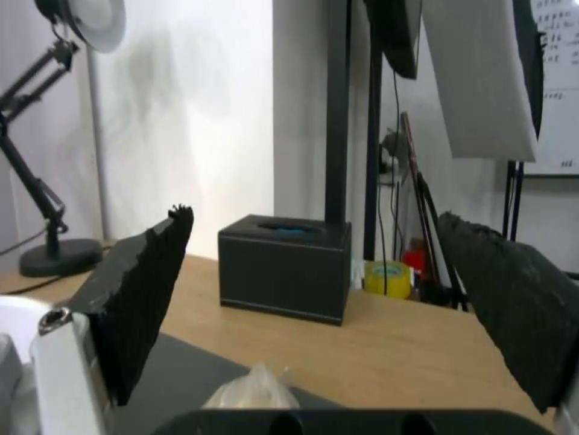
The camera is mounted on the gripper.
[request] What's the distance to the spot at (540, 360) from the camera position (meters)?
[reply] 0.079 m.
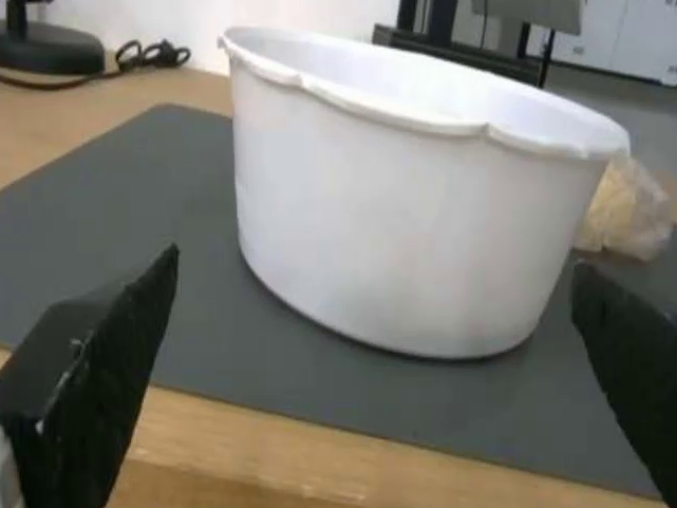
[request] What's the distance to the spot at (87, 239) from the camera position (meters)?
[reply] 0.298 m.
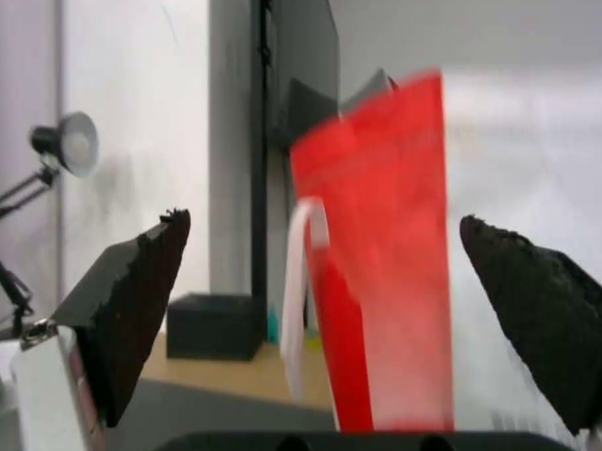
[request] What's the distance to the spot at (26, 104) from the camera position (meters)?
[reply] 0.990 m.
